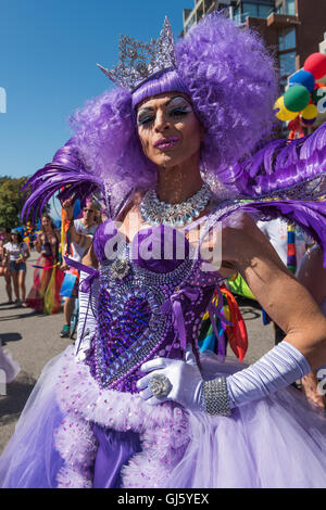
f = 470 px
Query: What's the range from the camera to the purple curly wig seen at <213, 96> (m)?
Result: Roughly 1.167m.
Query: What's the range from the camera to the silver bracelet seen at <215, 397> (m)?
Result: Roughly 0.935m.
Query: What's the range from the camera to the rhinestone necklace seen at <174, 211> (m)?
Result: Roughly 1.163m.
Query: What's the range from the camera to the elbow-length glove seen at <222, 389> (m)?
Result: Roughly 0.935m.
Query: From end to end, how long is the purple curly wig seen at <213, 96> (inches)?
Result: Roughly 20.7in.
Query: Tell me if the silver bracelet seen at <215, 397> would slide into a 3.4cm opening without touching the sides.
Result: No.
